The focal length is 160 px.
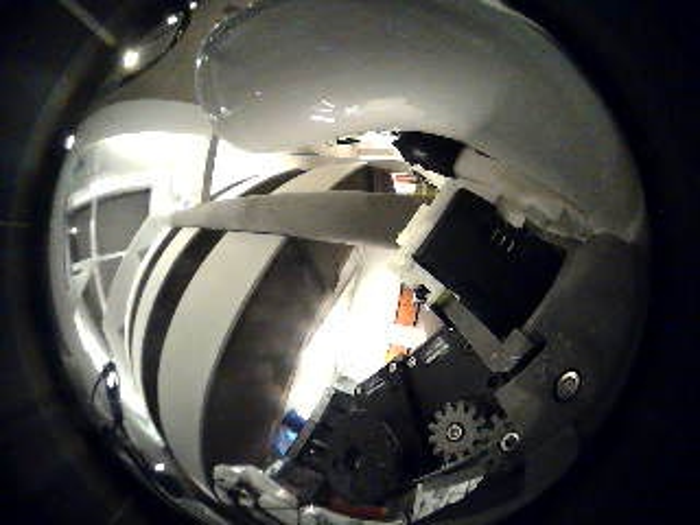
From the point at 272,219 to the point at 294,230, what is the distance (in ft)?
1.23

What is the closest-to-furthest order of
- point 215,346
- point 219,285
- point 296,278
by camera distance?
point 215,346
point 219,285
point 296,278

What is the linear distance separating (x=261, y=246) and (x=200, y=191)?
2685 millimetres

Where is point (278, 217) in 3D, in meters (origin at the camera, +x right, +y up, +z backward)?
(-0.854, 0.506, -1.973)

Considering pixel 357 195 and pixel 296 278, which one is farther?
pixel 296 278

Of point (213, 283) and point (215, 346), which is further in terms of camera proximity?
point (213, 283)

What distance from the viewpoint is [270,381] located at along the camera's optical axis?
1.95 metres

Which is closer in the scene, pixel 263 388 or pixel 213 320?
pixel 213 320

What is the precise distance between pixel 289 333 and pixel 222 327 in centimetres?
108.3

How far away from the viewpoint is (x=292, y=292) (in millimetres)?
2212

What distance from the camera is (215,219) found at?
2480 mm

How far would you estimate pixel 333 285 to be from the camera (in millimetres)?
3275

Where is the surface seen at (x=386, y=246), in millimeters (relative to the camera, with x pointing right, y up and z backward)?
(383, 119, -1626)

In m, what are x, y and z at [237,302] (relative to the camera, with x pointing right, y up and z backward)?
(-1.163, -0.475, -1.542)

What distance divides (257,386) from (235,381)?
1.469 feet

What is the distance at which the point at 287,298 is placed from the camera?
2.15 metres

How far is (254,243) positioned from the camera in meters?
2.08

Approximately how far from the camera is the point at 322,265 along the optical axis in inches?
110.90

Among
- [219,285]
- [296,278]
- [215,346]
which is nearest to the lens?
[215,346]

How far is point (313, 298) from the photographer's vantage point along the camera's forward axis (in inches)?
107.48

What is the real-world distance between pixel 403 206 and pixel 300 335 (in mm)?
2433

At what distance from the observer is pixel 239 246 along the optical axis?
2.11 meters

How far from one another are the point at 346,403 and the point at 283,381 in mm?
1732
